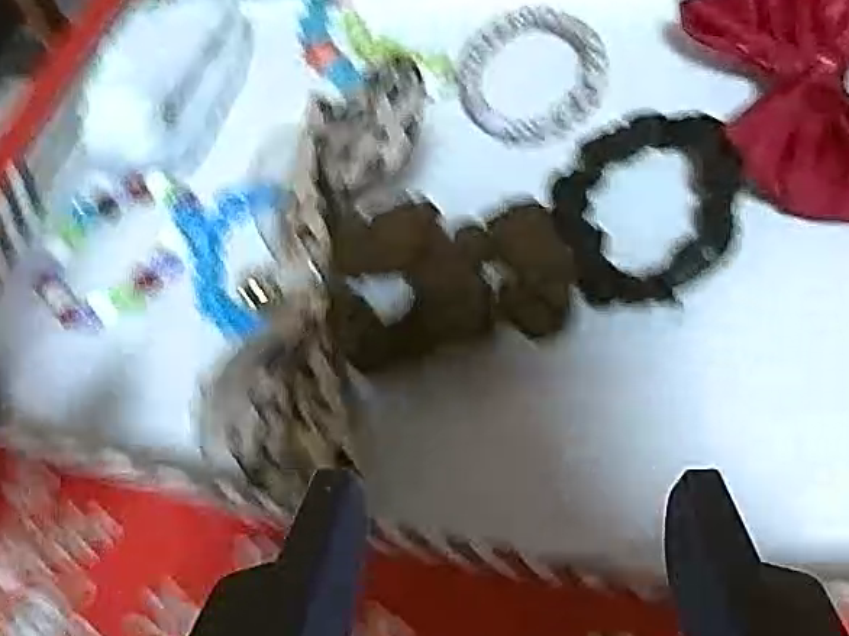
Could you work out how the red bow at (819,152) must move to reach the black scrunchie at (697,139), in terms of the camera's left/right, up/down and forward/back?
left 3.2 cm, up 0.6 cm, forward 2.2 cm
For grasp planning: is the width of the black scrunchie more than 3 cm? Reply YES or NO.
YES
